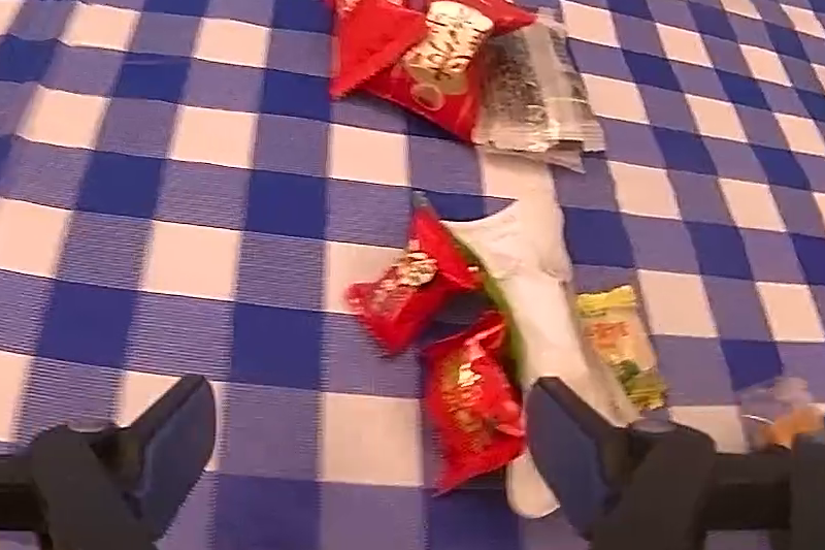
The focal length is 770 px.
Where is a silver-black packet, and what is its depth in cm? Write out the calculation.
Position in the image: (534, 88)
Edges: (483, 81), (588, 96)
Span in the image = sqrt((588 - 483)**2 + (96 - 81)**2) = 106 px
Physical span ~ 4.2 cm
Depth = focal length * physical span / span in the image = 770 * 4.2 / 106 = 30.5 cm
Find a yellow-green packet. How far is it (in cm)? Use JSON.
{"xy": [618, 350], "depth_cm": 22.9}
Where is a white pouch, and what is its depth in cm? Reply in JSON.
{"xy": [534, 272], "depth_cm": 23.0}
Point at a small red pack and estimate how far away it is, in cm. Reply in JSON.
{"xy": [472, 407], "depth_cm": 19.6}
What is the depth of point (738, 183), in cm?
31.3
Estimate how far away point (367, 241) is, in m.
0.26
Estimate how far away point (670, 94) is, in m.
0.35
